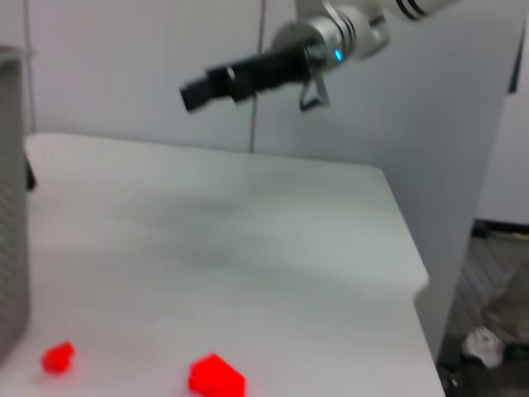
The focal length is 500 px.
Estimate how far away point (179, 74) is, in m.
0.839
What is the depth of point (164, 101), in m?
0.856
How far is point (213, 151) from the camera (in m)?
0.844
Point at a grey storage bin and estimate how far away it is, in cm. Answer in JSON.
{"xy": [13, 241], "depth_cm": 31.4}
